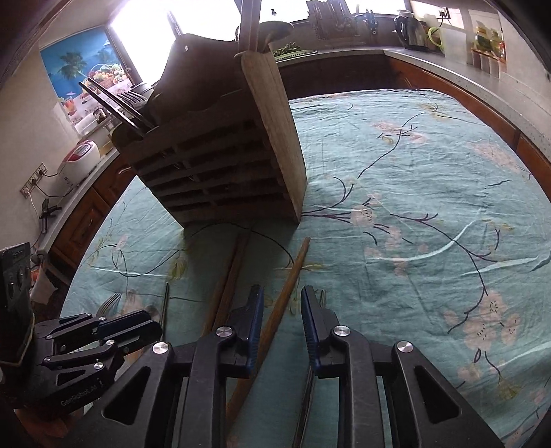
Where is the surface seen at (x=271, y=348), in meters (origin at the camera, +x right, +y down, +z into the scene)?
(-0.005, 0.072, 0.122)

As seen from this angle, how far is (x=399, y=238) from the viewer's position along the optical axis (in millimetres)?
140

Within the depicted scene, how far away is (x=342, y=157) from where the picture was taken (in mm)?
217

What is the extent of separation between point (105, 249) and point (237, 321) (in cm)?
34.3

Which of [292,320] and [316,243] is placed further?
[316,243]

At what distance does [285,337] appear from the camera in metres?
0.124

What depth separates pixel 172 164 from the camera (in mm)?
152

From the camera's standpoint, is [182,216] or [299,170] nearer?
[299,170]

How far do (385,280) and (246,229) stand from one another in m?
0.125

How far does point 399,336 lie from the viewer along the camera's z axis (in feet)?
0.331

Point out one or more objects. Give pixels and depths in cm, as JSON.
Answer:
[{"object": "wooden chopstick", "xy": [285, 286], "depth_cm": 14.6}]

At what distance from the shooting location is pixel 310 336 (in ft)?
0.265

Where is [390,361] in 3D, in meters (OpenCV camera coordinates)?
(0.042, 0.047, 0.062)

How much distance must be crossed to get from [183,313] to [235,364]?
0.115 m

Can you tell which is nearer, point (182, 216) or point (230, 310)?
point (230, 310)

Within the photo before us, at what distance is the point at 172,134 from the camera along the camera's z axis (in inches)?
4.96

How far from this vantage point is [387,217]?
6.06 inches

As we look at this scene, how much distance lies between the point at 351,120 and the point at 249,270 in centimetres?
25.8
